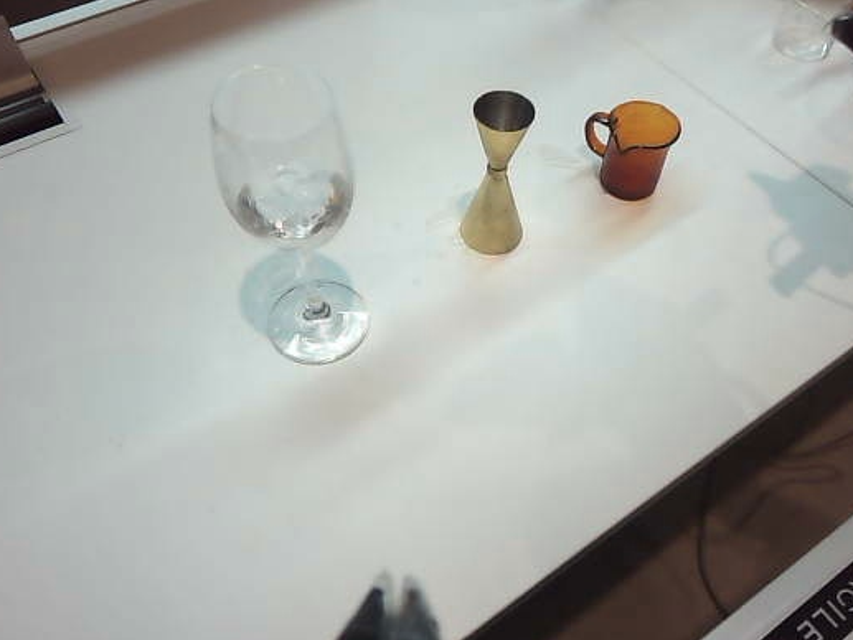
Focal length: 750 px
Does the cup fall inside the left half of the frame?
Answer:
no
To make space for a caption beside the cup, away from the gold jigger, should the image be padded on the left or right edge?
Answer:
right
